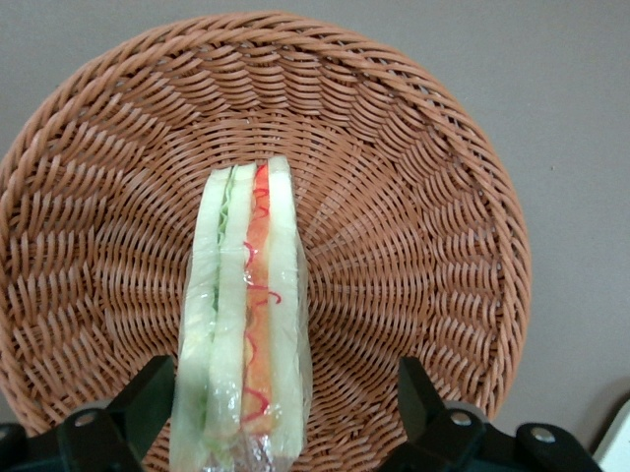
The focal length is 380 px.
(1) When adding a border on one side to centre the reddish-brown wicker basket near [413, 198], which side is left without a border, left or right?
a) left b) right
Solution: a
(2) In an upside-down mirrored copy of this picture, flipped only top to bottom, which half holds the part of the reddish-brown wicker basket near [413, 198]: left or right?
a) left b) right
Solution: b
